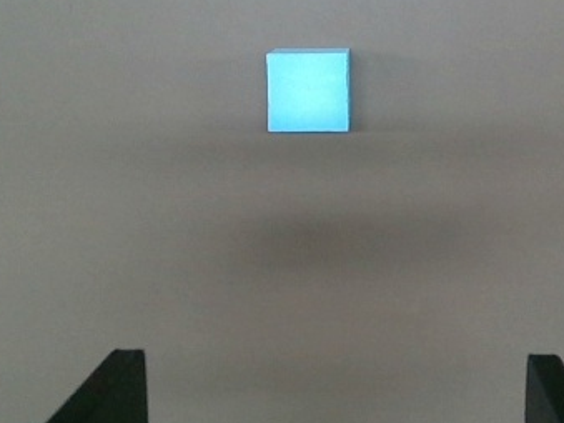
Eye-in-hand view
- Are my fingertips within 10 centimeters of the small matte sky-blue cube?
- no
